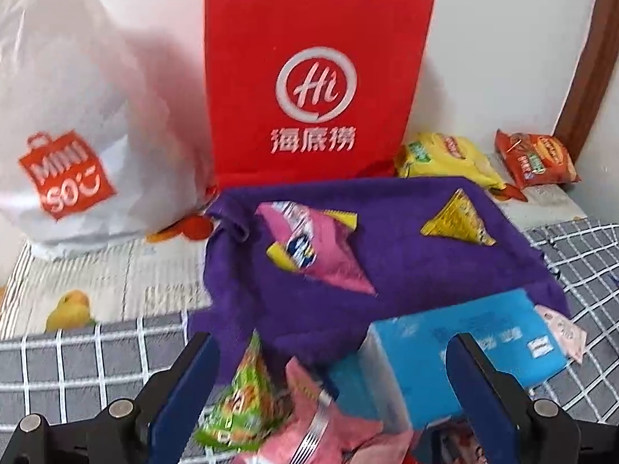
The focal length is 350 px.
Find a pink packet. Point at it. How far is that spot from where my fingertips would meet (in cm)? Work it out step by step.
Where the fingertips would meet: at (332, 336), depth ≈ 13.1 cm
Pink packet: at (312, 238), depth ≈ 29.4 cm
Forward = object depth - fingertip depth = 29.4 - 13.1 = 16.3 cm
Right of the fingertips ≈ -1.8 cm
Down from the fingertips ≈ -4.0 cm
Distance = sqrt(forward^2 + right^2 + down^2) = sqrt(16.3^2 + (-1.8)^2 + (-4.0)^2) = 16.9 cm
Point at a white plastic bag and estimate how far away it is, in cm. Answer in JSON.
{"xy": [72, 149], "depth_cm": 24.7}
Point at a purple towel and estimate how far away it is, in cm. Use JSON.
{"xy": [305, 318], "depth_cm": 30.4}
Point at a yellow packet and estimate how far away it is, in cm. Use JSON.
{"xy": [457, 221], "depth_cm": 38.4}
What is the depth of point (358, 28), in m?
0.30
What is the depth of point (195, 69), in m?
0.37
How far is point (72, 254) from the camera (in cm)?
32.3
